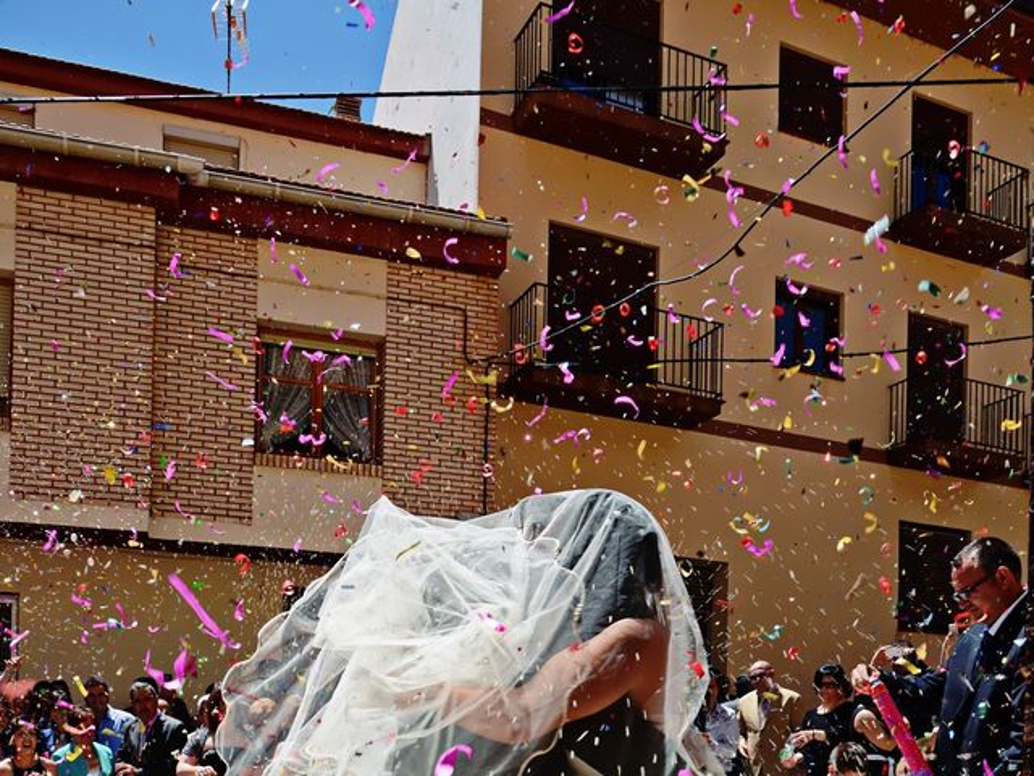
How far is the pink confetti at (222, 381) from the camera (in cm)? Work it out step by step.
Edges: (206, 372), (236, 390)
Physical size ~ 29.9 cm
Size in pixels = sqrt((236 - 206)**2 + (390 - 372)**2) = 35 px
Focal length ~ 1360 px
Distance = focal length * physical size / size in pixels = 1360 * 29.9 / 35 = 1161.8 cm
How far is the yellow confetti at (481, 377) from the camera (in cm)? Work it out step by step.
Edges: (465, 374), (498, 375)
Physical size ~ 30.4 cm
Size in pixels = sqrt((498 - 465)**2 + (375 - 374)**2) = 33 px
Distance = focal length * physical size / size in pixels = 1360 * 30.4 / 33 = 1252.8 cm
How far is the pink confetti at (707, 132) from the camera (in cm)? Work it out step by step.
Edges: (692, 119), (724, 138)
Physical size ~ 38.1 cm
Size in pixels = sqrt((724 - 692)**2 + (138 - 119)**2) = 37 px
Distance = focal length * physical size / size in pixels = 1360 * 38.1 / 37 = 1400.4 cm
